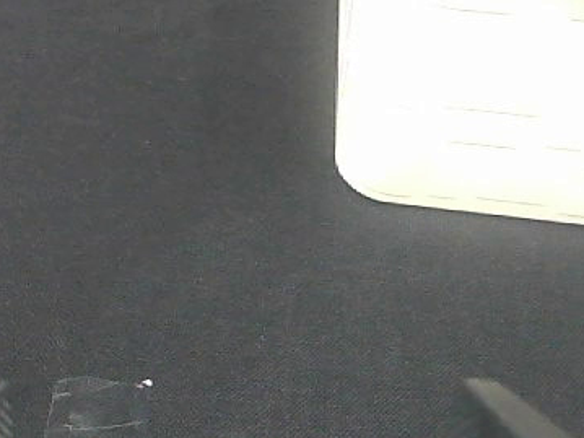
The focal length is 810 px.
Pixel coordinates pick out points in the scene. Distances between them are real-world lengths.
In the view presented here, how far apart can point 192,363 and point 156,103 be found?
182 millimetres

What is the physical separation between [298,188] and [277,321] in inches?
3.60

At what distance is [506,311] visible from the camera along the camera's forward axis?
42.6cm

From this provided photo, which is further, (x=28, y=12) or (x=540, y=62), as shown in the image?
(x=28, y=12)

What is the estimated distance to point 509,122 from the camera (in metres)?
0.403

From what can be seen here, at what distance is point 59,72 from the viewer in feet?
1.651

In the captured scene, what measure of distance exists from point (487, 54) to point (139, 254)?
7.73 inches

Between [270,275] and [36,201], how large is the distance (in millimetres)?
135

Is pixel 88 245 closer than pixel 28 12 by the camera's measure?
Yes

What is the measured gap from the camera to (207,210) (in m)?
0.446

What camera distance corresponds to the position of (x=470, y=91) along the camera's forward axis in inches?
15.31

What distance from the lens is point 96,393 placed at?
36.9 cm

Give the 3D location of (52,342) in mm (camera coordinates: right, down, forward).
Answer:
(-115, 59, 383)

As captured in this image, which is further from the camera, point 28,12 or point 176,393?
point 28,12

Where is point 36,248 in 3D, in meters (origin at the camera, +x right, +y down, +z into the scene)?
(-0.133, 0.015, 0.417)

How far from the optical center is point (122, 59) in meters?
0.518

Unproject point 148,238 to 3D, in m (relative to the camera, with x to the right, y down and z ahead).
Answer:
(-0.076, 0.010, 0.429)

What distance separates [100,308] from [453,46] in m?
0.207

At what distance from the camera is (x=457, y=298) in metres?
0.428

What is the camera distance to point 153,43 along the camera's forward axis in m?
0.531

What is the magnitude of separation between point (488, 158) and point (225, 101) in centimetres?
16.7
